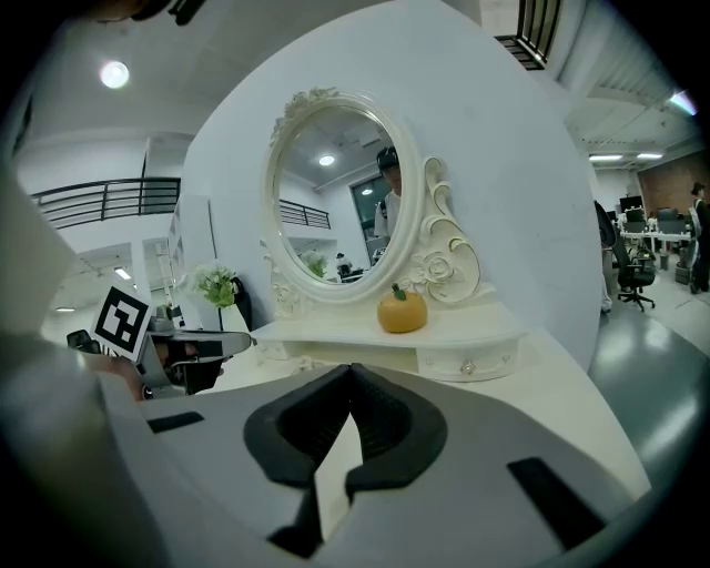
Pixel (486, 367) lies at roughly 0.210 m from the camera.
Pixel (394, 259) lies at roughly 0.361 m from the camera.
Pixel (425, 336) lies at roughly 0.263 m from the camera.
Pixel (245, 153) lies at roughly 0.725 m from the camera.
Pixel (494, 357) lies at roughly 0.203 m from the camera.
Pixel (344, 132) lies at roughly 0.402 m from the camera.
